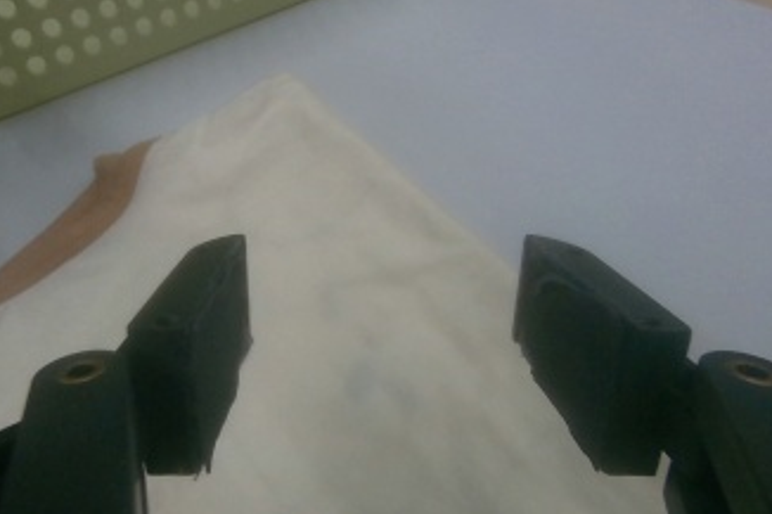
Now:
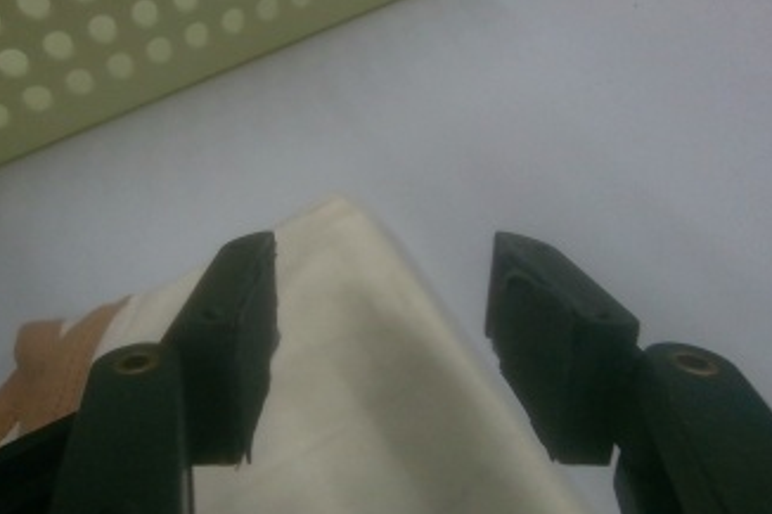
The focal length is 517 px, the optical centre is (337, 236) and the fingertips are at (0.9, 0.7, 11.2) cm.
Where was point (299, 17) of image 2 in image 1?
[257, 1]
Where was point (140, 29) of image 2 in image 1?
[157, 1]
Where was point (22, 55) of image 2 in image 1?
[86, 13]
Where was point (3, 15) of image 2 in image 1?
out of view
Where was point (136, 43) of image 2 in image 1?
[154, 11]
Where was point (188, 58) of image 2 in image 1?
[186, 24]
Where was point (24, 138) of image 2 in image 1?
[81, 75]
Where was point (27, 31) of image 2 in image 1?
out of view
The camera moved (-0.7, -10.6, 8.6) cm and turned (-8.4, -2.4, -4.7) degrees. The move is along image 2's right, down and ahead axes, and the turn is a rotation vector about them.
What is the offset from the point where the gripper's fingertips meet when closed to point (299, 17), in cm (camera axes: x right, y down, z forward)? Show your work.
In image 1: (257, 1)
Lens distortion: small
Corrected for the turn = (257, 1) rotated by (8.4, 2.4, 4.7) degrees = (298, -102)
Disparity in y = -102 - 17 = -119 px
Pixels from centre = -102 - 236 = -338 px
Depth = (focal length * move down - pixels from centre * move ahead) / disparity = (517 * (-10.6) - (-338) * 8.6) / (-119) = (-5480.2 - (-2906.8)) / (-119) = -2573.4 / (-119) = 21.6 cm
Right of the camera = (x - centre x) * depth / focal length = (299 - 337) * 21.6 / 517 = -1.6 cm
Down from the camera = (y - centre y) * depth / focal length = (17 - 236) * 21.6 / 517 = -9.1 cm
From the fingertips = (right, down, depth) - fingertips = (-1.6, -9.1, 21.6) - (0.9, 0.7, 11.2) = (-2.5, -9.8, 10.4) cm
Between the fingers? no
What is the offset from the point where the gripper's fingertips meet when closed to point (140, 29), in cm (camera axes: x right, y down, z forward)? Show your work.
In image 1: (157, 1)
Lens distortion: small
Corrected for the turn = (157, 1) rotated by (8.4, 2.4, 4.7) degrees = (191, -108)
Disparity in y = -108 - 29 = -137 px
Pixels from centre = -108 - 236 = -344 px
Depth = (focal length * move down - pixels from centre * move ahead) / disparity = (517 * (-10.6) - (-344) * 8.6) / (-137) = (-5480.2 - (-2958.4)) / (-137) = -2521.8 / (-137) = 18.4 cm
Right of the camera = (x - centre x) * depth / focal length = (140 - 337) * 18.4 / 517 = -7.0 cm
Down from the camera = (y - centre y) * depth / focal length = (29 - 236) * 18.4 / 517 = -7.4 cm
From the fingertips = (right, down, depth) - fingertips = (-7.0, -7.4, 18.4) - (0.9, 0.7, 11.2) = (-7.9, -8.1, 7.2) cm
Between the fingers? no
